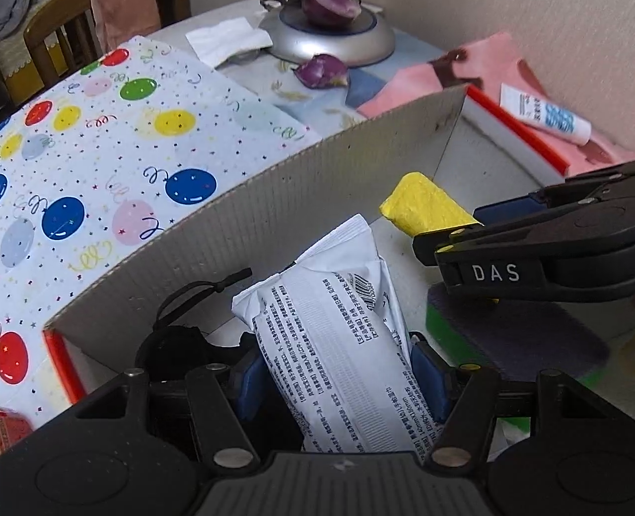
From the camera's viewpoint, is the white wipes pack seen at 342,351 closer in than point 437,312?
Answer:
Yep
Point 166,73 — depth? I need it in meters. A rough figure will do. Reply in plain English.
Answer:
Point 166,73 is at a depth of 0.36 meters.
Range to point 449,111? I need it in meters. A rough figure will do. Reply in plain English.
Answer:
Along the camera's viewing axis, point 449,111 is 0.22 meters out.
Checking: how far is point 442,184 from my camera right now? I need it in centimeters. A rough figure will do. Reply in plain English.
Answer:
In this image, the depth of point 442,184 is roughly 28 centimeters.
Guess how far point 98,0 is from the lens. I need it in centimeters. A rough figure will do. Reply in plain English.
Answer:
In this image, the depth of point 98,0 is roughly 58 centimeters.
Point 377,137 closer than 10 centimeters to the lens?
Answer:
Nope
